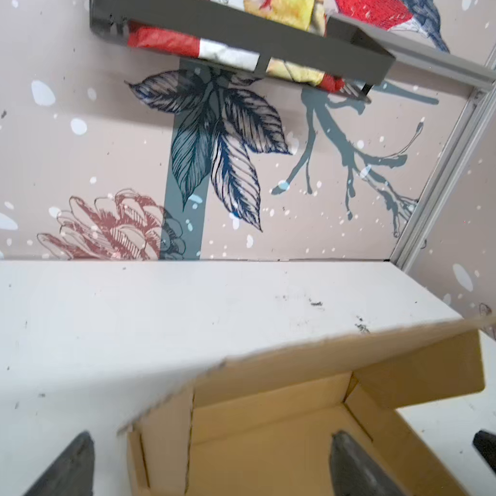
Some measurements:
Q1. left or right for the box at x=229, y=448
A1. For the box at x=229, y=448, it's right.

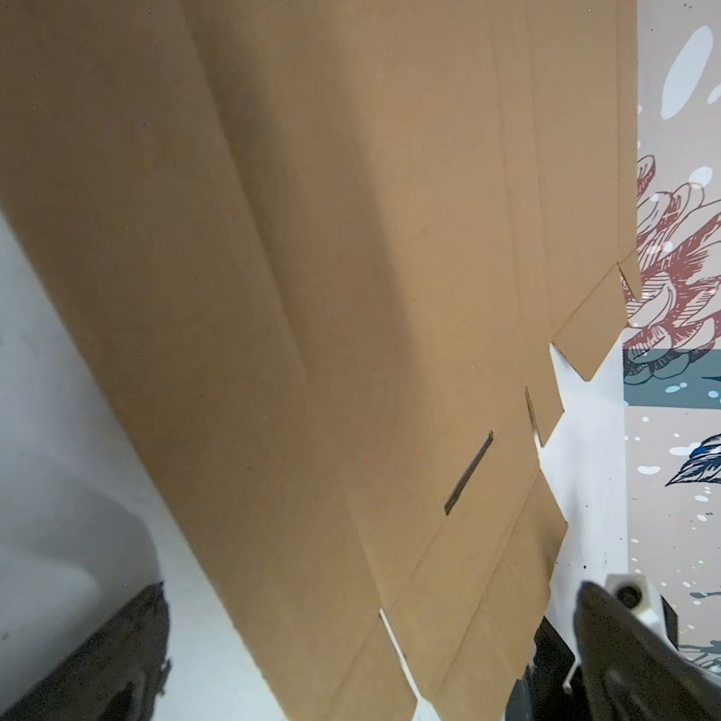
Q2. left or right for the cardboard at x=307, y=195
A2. For the cardboard at x=307, y=195, it's left.

